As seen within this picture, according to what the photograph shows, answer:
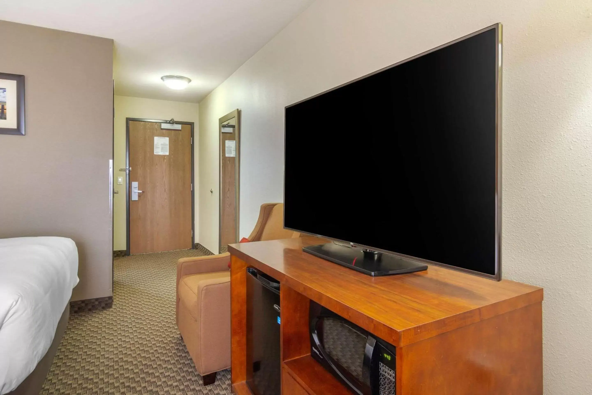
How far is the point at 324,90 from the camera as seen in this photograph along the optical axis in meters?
2.19

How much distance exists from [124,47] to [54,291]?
2472 mm

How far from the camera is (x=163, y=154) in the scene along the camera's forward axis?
532 centimetres

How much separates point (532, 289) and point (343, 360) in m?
0.64

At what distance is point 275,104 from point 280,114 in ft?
0.51

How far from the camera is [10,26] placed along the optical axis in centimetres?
272

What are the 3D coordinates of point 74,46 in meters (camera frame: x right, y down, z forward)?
(-1.92, -1.31, 2.91)

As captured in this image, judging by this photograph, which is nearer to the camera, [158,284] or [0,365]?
[0,365]

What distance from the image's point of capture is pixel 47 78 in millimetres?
2830

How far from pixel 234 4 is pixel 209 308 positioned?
2.08 m

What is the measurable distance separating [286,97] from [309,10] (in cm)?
64

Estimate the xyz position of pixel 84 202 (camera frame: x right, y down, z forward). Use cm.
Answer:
(-188, 5, 299)

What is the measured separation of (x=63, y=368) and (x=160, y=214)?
3442 mm

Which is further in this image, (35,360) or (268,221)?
(268,221)

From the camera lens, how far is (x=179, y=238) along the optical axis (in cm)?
548

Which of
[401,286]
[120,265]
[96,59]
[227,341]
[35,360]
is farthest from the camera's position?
[120,265]

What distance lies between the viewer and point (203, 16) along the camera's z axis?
8.50 ft

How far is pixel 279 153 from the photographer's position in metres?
2.81

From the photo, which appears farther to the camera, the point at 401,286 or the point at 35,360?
the point at 35,360

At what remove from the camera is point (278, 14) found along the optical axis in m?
2.56

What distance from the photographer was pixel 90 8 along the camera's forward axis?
2.46m

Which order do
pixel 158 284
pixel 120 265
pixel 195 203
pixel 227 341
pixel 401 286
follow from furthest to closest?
1. pixel 195 203
2. pixel 120 265
3. pixel 158 284
4. pixel 227 341
5. pixel 401 286

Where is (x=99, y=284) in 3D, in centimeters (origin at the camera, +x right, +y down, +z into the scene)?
(-178, 78, 304)
